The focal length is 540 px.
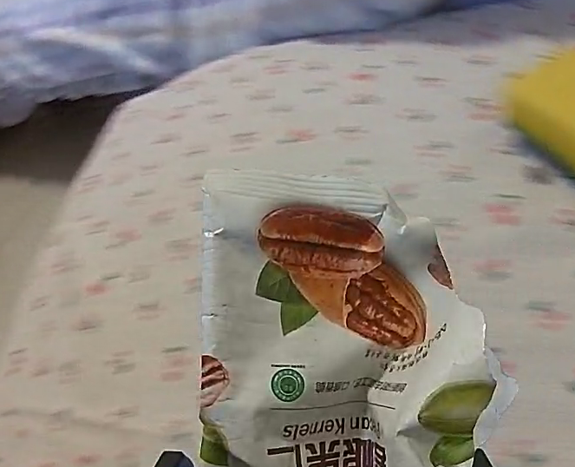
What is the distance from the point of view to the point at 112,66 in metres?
0.649

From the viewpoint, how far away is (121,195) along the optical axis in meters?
0.381

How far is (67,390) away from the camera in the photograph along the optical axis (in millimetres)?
280

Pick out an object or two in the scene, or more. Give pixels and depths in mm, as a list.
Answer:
- crinkled white nut packet [338, 398]: 106 mm

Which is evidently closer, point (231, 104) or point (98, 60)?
point (231, 104)

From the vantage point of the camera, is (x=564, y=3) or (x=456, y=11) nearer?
(x=564, y=3)

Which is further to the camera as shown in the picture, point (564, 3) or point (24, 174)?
point (24, 174)

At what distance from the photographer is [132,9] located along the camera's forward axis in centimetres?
57.3

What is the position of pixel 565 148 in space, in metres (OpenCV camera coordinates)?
(0.125, -0.043, 0.219)

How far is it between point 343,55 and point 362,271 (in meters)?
0.294

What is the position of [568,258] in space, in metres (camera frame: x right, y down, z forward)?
(0.121, 0.007, 0.210)

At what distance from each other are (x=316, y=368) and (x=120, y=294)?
22.8cm

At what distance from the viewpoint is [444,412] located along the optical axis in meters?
0.102

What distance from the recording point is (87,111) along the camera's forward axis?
1.295 m

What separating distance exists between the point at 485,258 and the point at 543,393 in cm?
6.9

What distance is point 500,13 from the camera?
1.090ft

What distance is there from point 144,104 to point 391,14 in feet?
0.764

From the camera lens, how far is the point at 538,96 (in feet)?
0.752
